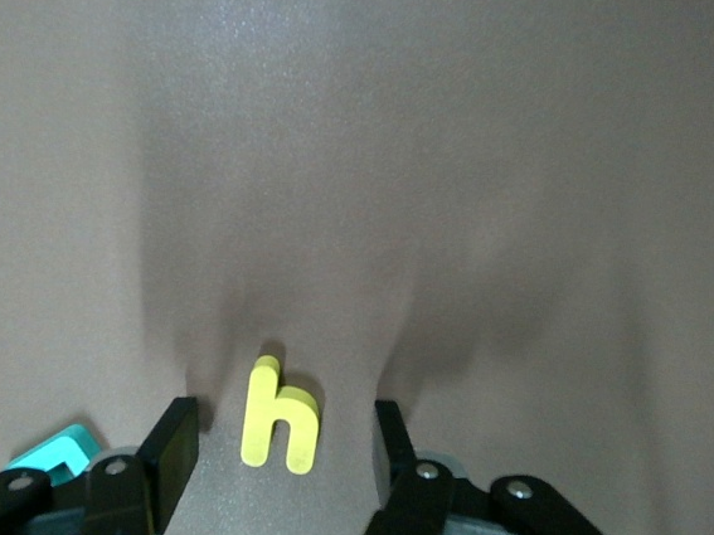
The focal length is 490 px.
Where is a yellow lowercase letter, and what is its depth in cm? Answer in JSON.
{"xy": [256, 422], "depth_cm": 15.0}
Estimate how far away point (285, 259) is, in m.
0.149
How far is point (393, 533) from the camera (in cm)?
8.8
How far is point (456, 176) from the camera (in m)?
0.143
